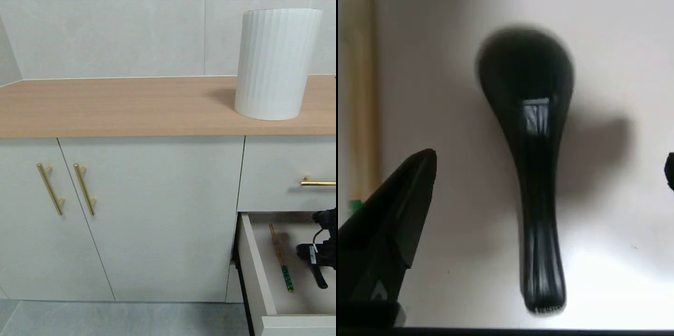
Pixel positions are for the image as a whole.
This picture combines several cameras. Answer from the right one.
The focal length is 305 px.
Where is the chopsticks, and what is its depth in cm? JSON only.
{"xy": [360, 93], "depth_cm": 15.9}
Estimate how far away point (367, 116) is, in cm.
16.0
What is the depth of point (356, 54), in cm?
15.8
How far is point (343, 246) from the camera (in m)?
0.08
